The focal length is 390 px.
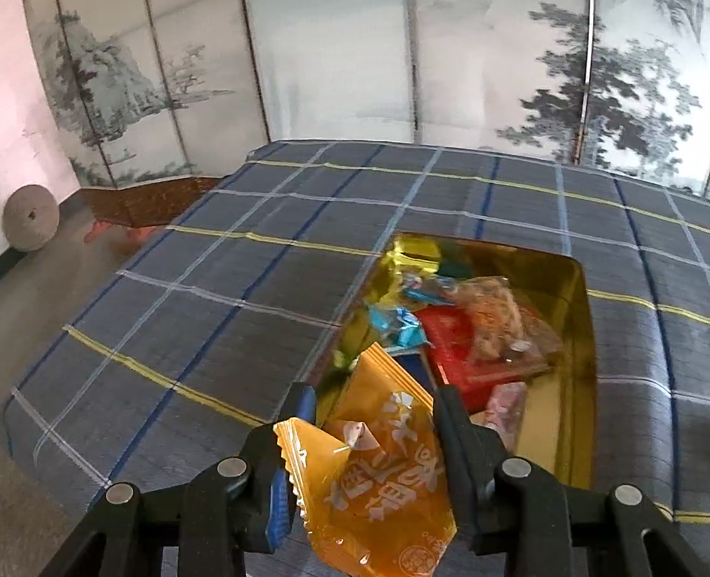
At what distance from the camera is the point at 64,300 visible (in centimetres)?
159.7

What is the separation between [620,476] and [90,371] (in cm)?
47.4

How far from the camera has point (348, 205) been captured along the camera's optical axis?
0.505 meters

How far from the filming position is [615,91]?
75.8cm

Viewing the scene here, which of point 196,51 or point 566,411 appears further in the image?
point 196,51

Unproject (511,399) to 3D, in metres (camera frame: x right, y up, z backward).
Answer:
(0.098, -0.070, -0.223)

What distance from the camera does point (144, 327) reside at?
36.8 centimetres

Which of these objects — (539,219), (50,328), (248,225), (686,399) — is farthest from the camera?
(50,328)

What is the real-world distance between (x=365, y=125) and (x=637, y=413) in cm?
111.3

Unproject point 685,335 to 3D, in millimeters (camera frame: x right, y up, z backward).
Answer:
(317, -45, -270)

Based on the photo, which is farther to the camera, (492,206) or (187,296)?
(492,206)

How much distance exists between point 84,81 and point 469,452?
2092mm

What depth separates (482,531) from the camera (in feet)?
0.196

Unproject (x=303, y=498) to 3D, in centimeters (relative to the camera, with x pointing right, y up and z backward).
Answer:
(-1.3, -4.9, -8.1)

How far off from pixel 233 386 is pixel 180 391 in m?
0.050

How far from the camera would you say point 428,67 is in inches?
37.80

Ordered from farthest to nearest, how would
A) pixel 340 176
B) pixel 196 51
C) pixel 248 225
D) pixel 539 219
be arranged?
pixel 196 51 > pixel 340 176 > pixel 248 225 > pixel 539 219

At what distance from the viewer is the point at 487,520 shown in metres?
0.062

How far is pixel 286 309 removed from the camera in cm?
36.4

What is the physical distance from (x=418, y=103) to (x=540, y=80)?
37.0 cm

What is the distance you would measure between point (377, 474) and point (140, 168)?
190.9 centimetres

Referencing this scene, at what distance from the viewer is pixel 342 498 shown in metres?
0.089

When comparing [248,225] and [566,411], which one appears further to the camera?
[248,225]
